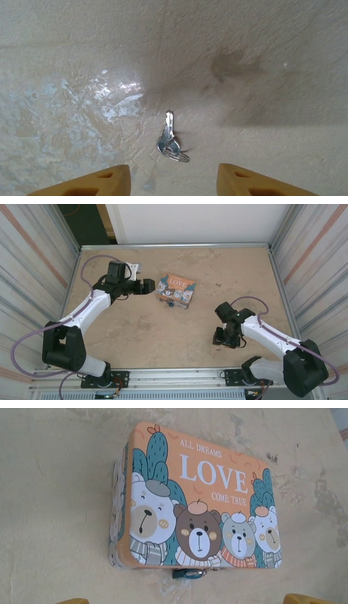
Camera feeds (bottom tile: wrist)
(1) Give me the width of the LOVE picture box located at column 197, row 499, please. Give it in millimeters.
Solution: Close to 183 mm.
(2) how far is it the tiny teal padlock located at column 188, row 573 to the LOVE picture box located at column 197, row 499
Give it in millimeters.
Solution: Estimated: 79 mm.
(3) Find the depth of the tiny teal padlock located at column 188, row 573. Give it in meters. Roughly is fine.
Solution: That's 0.25 m.
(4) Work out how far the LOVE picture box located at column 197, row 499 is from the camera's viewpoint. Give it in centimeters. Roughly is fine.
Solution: 23 cm from the camera.
